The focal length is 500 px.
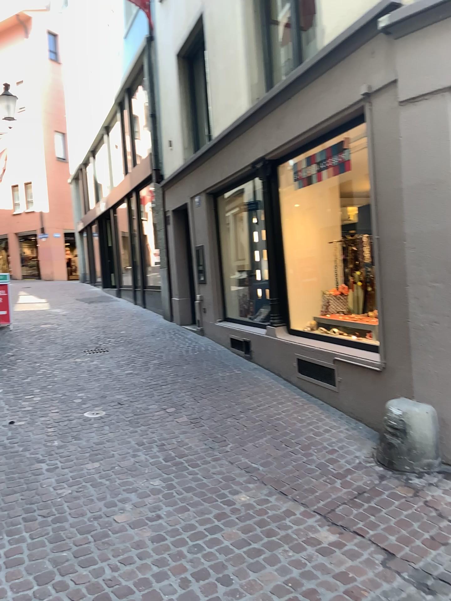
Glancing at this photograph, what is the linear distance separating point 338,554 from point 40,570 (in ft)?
5.13

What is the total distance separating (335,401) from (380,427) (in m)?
0.90

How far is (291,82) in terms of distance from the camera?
482 cm

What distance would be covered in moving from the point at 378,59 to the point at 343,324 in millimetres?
2330

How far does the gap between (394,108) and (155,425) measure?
3332 millimetres

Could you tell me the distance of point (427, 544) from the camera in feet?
9.06

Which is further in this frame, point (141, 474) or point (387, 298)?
point (387, 298)

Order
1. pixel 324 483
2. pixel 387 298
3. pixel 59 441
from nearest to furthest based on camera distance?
pixel 324 483 < pixel 387 298 < pixel 59 441

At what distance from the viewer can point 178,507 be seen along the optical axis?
10.4ft

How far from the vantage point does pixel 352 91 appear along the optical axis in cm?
410

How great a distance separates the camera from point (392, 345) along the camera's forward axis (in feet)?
13.0

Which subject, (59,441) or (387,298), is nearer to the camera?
(387,298)

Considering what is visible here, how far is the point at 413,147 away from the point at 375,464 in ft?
7.55

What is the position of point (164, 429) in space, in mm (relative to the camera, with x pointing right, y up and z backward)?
(-561, -1185, -4527)

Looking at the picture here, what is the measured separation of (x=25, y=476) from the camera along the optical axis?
3615 millimetres

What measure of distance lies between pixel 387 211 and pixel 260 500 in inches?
90.5

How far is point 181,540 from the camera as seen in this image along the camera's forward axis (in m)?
2.83

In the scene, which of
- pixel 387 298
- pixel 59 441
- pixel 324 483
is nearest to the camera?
pixel 324 483

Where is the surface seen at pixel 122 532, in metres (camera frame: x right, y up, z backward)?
(-0.60, -1.36, -2.90)

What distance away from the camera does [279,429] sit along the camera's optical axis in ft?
14.5

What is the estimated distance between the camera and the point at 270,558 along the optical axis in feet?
8.71

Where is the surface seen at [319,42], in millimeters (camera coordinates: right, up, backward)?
(841, 2320, -4523)
